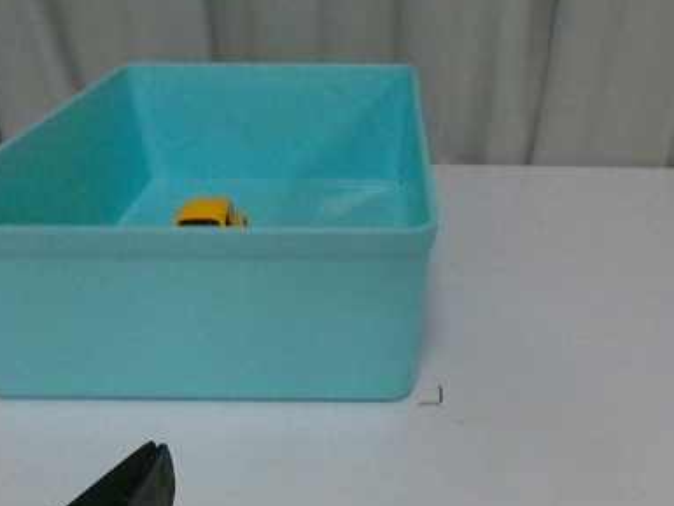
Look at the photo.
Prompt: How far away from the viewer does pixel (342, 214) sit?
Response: around 57.3 cm

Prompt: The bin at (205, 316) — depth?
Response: around 34.3 cm

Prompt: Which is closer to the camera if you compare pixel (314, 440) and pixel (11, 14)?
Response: pixel (314, 440)

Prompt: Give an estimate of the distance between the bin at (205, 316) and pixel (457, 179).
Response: around 36.4 cm

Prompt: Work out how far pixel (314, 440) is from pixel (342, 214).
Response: around 26.3 cm

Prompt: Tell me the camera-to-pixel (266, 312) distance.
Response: around 33.9 cm

